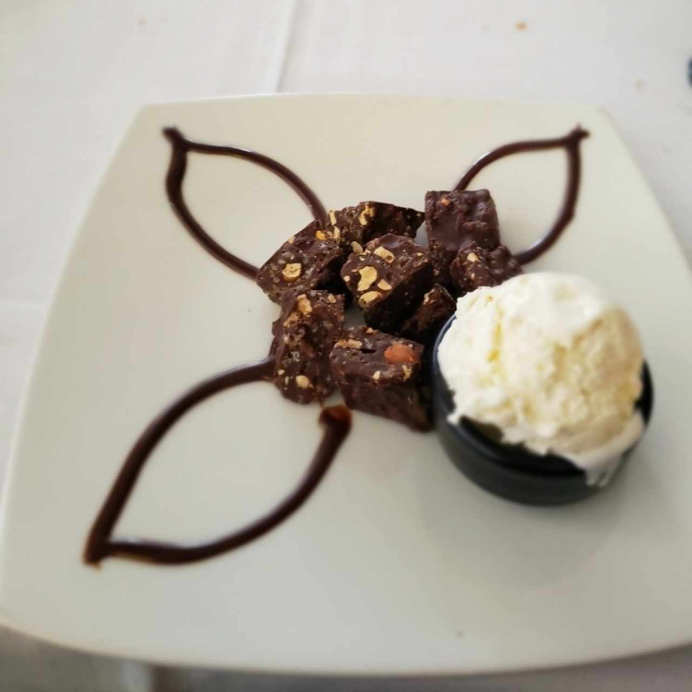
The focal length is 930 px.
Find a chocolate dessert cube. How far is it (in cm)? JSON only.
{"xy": [306, 345], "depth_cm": 32.5}
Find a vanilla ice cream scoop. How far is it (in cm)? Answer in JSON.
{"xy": [546, 368], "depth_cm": 27.0}
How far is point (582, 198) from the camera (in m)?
0.374
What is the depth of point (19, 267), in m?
0.383
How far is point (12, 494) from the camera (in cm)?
30.0
